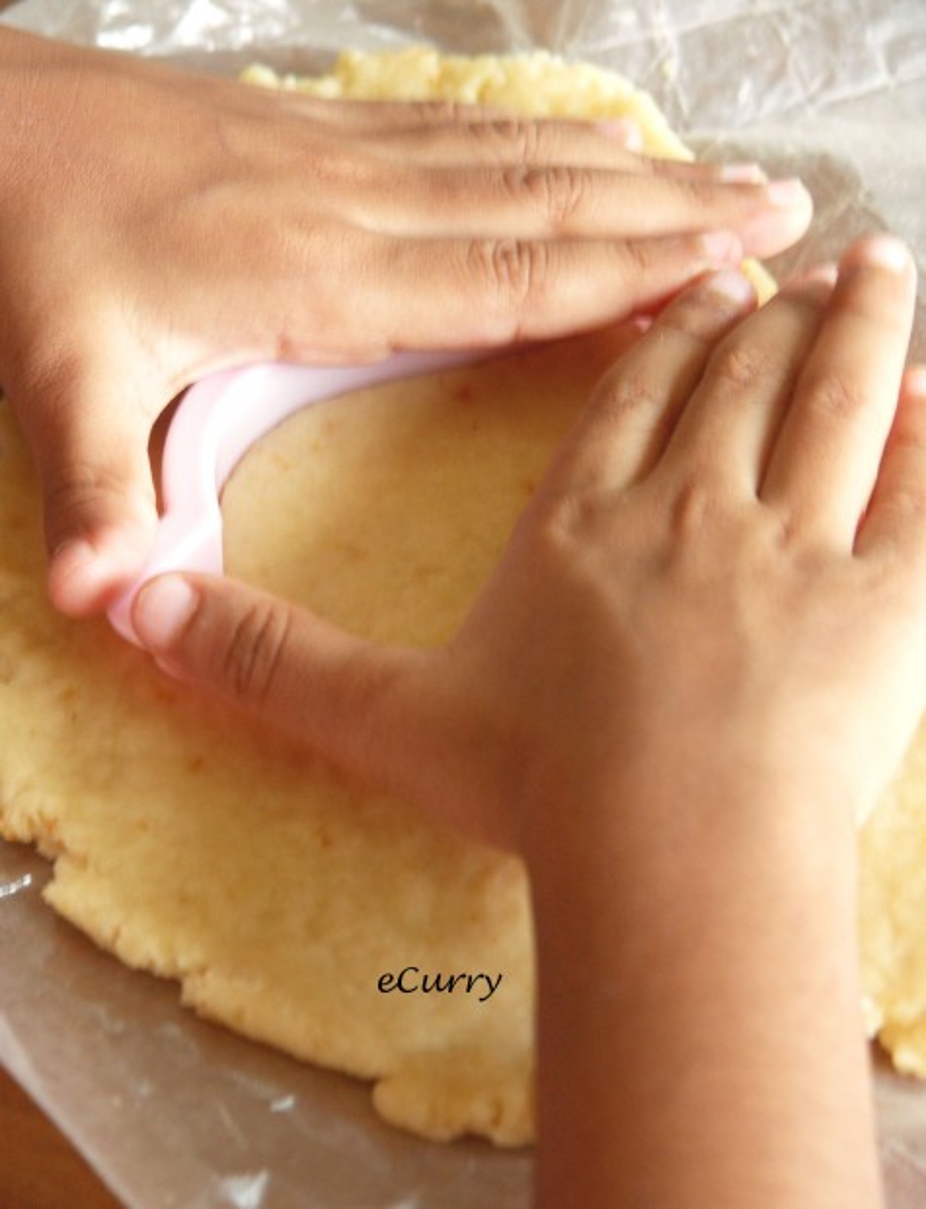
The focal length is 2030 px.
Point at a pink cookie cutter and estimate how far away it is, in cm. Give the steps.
Pixel: (231, 437)
Opposite edges: (110, 609), (476, 351)
Size in pixels = √((476 − 110)² + (609 − 351)²) = 448 px
Actual size ≈ 6.8 cm
Distance from the camera = focal length × actual size / size in pixels = 2030 × 6.8 / 448 = 30.8 cm
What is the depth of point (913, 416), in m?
0.298
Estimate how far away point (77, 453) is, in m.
0.291
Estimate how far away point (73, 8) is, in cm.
41.9
